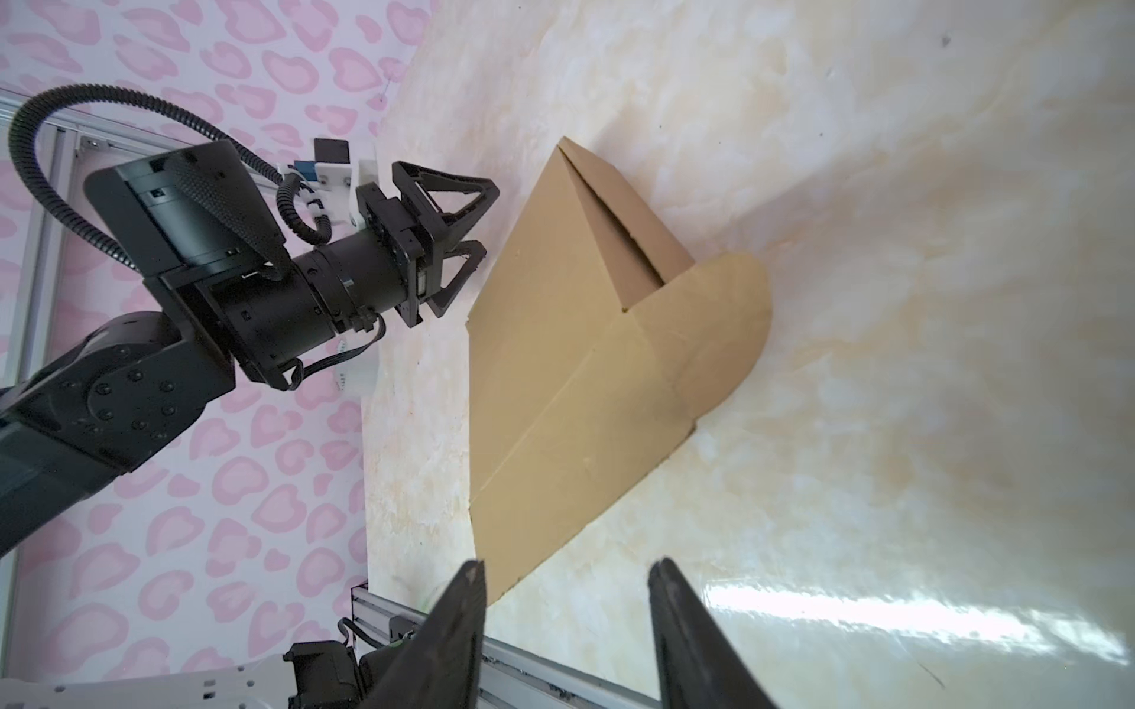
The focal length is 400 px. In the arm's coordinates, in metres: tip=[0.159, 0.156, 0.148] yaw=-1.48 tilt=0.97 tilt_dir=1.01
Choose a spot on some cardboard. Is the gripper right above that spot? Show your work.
Cardboard: pixel (557, 409)
Spot straight below the gripper: (787, 482)
Offset right in the image ≈ -0.055 m
Offset up in the image ≈ 0.033 m
Image right, in the arm's axes = (cos(yaw), sin(yaw)) = (cos(-1.48), sin(-1.48)) = (0.091, -0.996)
Image up, in the arm's axes = (-sin(yaw), cos(yaw)) = (0.996, 0.091)
Move = offset right × image right + offset up × image up = -0.055 × (0.091, -0.996) + 0.033 × (0.996, 0.091) = (0.028, 0.058) m
New position = tip + move = (0.159, 0.156) + (0.028, 0.058) = (0.187, 0.214) m
Distance to move = √(0.028² + 0.058²) = 0.064 m
Lined up (within 0.02 m)? 0.064 ≥ 0.02, so no
